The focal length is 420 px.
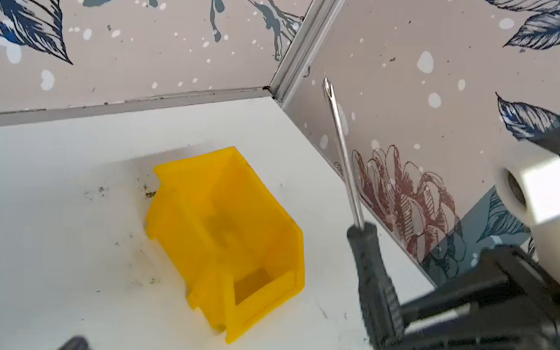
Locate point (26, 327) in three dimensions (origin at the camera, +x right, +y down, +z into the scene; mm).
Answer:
(-215, 118, 393)

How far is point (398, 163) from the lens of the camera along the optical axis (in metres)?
0.756

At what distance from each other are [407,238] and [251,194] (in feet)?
1.222

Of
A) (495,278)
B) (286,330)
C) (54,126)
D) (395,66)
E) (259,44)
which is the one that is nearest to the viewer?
(495,278)

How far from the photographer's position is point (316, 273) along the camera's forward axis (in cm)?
58.4

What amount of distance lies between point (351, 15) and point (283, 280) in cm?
48.3

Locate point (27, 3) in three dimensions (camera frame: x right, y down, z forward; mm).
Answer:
(-289, -186, 478)

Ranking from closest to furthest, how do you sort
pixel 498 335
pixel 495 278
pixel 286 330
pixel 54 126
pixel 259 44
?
1. pixel 498 335
2. pixel 495 278
3. pixel 286 330
4. pixel 54 126
5. pixel 259 44

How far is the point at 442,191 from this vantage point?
71.2cm

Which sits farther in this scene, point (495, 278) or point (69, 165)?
point (69, 165)

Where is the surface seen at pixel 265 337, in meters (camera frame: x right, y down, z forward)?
(-0.014, 0.161, 0.491)

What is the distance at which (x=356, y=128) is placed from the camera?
80.2 cm

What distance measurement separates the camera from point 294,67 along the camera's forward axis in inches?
33.62

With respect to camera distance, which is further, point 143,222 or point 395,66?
point 395,66

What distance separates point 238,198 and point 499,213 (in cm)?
41.0

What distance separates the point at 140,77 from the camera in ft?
2.148

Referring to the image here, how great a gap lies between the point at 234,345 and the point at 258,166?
27.1cm

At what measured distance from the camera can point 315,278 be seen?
1.898ft

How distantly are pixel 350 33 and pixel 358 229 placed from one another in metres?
0.622

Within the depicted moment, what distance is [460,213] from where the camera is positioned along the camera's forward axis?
0.700 metres

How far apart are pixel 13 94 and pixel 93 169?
142mm

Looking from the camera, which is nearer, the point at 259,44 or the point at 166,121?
the point at 166,121

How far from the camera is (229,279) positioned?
0.426 metres
